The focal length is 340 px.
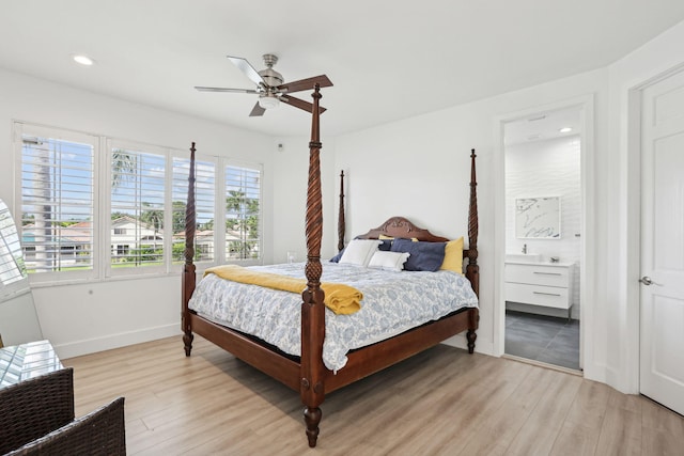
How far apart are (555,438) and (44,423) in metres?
2.74

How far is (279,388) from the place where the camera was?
291 centimetres

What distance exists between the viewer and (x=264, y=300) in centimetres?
267

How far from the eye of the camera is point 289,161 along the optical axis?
542 centimetres

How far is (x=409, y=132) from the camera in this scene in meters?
4.52

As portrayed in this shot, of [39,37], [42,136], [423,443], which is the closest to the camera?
[423,443]

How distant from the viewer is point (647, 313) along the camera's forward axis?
9.00ft

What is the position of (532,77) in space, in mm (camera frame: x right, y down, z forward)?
(1821, -1439, 3289)

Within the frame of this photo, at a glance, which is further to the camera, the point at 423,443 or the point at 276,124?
the point at 276,124

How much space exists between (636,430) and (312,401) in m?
2.16

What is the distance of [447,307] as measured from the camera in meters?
3.33

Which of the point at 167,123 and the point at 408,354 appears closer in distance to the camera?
the point at 408,354

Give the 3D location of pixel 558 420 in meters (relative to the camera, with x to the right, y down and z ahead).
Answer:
(1.53, 1.36, 2.44)

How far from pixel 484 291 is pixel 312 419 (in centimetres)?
247

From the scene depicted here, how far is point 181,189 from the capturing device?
442 cm

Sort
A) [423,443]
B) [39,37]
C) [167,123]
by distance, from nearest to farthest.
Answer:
1. [423,443]
2. [39,37]
3. [167,123]

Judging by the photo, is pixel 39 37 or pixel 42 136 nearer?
pixel 39 37

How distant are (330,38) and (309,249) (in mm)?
1609

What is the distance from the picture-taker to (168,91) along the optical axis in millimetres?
3646

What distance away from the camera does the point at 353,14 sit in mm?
2299

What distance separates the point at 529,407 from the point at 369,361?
1286mm

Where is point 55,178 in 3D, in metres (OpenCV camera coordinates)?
(-2.91, -0.50, 3.49)

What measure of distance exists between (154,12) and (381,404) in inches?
127
